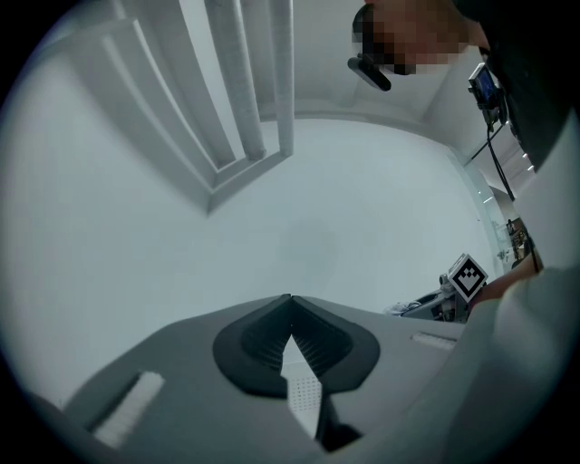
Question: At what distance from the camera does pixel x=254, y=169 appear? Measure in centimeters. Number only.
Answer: 87.9

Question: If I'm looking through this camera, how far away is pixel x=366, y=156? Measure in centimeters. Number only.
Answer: 88.5

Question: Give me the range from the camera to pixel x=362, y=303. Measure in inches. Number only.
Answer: 22.1

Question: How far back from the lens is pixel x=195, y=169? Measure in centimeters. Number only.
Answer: 64.9

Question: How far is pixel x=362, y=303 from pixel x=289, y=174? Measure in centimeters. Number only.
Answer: 83.6

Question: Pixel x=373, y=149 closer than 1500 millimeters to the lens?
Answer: Yep.

